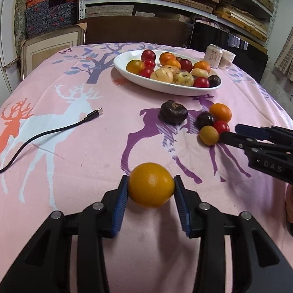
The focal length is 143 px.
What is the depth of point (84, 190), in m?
0.13
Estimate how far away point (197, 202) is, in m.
0.08
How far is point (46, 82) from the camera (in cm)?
23.5
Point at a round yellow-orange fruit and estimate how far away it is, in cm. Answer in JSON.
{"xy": [151, 185], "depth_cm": 10.2}
